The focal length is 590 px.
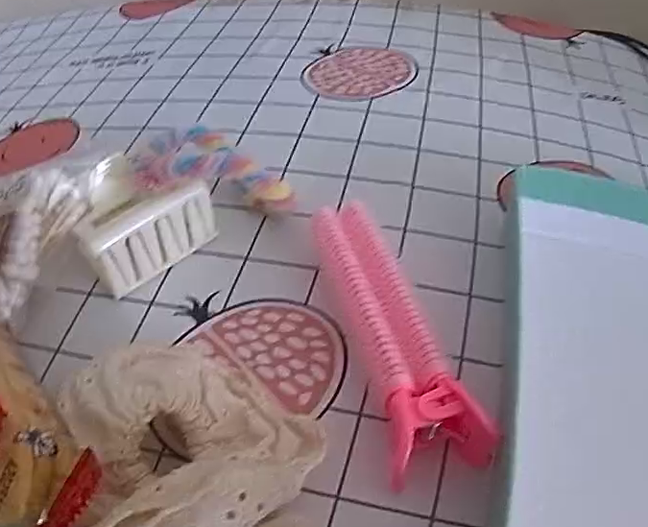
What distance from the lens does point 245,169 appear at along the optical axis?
0.209 meters

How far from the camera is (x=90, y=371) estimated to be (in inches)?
6.32

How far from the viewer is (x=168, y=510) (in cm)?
12.2

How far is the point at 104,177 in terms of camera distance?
232mm

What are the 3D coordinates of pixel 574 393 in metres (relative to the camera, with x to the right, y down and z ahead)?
(0.086, 0.039, 0.186)

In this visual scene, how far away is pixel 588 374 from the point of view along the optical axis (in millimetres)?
190

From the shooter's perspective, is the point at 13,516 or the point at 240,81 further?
the point at 240,81

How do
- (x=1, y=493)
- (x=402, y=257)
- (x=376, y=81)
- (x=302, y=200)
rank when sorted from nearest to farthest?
(x=1, y=493) → (x=402, y=257) → (x=302, y=200) → (x=376, y=81)

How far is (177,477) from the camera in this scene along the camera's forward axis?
13.1 cm

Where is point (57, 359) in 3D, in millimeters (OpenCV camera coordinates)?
(-101, 34, 207)

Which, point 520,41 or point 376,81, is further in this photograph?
point 520,41

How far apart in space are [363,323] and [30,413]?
10.3cm

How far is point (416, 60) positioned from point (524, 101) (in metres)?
0.071

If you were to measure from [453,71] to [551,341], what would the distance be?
0.200 m

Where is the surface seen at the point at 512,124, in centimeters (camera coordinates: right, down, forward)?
(10.0, -7.8, 30.0)

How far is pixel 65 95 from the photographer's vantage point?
0.357 meters

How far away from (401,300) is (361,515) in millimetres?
68

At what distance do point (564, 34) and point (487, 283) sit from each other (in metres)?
0.265

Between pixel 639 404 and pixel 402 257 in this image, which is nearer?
pixel 639 404

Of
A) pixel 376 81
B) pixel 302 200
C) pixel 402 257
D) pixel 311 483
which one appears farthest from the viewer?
pixel 376 81

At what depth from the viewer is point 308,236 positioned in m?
0.244

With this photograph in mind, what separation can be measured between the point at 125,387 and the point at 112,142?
0.192 m

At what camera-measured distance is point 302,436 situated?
0.547 ft
